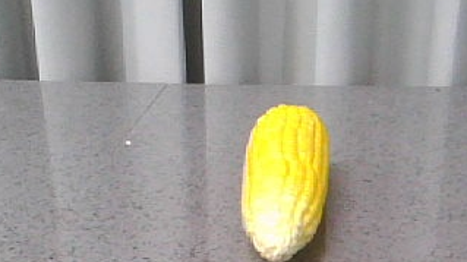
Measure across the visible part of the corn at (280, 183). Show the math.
Actual size ≈ 4.7 cm
Edge pixels: (242, 180), (328, 187)
Size in the image = √((328 − 242)² + (187 − 180)²) = 86 px
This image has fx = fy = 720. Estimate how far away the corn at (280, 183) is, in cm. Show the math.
Distance = focal length × actual size / size in the image = 720 × 4.7 / 86 = 39.3 cm
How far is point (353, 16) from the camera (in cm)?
70.8
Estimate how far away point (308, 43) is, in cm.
73.4
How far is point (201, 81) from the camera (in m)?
0.764
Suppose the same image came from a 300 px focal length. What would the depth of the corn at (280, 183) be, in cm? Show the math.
Distance = focal length × actual size / size in the image = 300 × 4.7 / 86 = 16.4 cm
